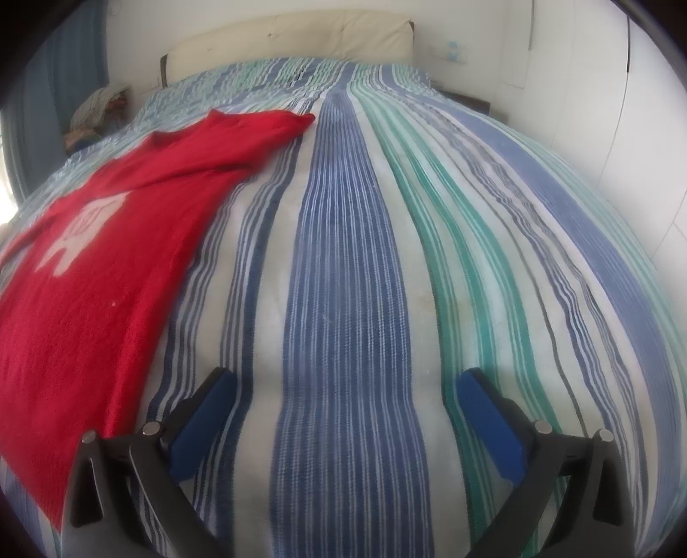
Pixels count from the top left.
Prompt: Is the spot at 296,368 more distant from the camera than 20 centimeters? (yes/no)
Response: No.

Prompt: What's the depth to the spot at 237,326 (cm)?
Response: 9.6 centimeters.

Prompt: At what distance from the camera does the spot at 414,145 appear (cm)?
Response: 22.7 centimeters.

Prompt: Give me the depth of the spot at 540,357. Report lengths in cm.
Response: 8.8 centimeters.

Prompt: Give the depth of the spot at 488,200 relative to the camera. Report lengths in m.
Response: 0.164 meters.

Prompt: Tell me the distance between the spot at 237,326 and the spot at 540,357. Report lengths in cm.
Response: 12.6 centimeters.

